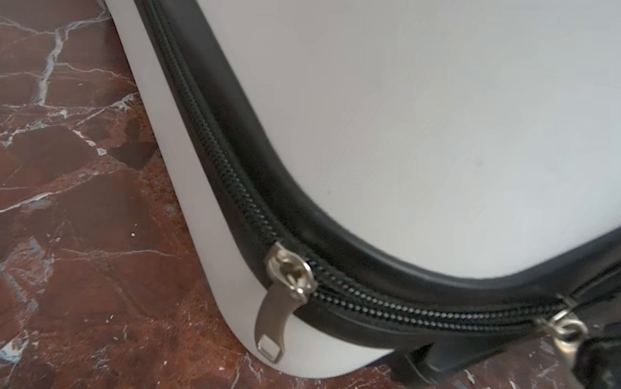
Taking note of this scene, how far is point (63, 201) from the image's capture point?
193 millimetres

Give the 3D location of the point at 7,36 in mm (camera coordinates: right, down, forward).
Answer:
(-226, -111, 247)

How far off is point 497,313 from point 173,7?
0.13 metres

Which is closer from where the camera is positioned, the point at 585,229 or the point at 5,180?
the point at 585,229

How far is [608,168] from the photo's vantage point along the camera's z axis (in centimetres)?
7.6

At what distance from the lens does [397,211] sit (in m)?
0.08

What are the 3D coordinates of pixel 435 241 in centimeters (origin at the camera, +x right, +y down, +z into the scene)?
(2.5, 0.9, 8.3)

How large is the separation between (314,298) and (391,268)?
0.02 meters

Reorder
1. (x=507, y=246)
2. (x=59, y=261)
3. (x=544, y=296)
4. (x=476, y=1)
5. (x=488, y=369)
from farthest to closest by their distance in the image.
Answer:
(x=488, y=369) > (x=59, y=261) > (x=544, y=296) > (x=507, y=246) > (x=476, y=1)

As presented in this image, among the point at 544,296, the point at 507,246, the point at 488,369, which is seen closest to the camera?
the point at 507,246

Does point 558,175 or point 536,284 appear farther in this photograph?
point 536,284

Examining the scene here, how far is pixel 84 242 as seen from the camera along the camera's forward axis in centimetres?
18.4

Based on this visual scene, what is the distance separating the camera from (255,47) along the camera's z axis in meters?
0.10

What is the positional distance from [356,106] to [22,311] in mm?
178

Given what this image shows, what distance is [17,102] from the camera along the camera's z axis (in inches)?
8.62

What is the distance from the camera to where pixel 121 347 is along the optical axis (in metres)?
0.16

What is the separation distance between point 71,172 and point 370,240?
7.80 inches

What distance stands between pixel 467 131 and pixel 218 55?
0.07 m

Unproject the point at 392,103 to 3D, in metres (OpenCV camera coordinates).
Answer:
(0.014, -0.015, 0.073)

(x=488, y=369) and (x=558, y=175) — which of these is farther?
(x=488, y=369)

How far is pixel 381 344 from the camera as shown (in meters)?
0.11

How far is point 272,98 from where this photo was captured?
95mm

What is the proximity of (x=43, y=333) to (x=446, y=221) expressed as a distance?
17.7 cm
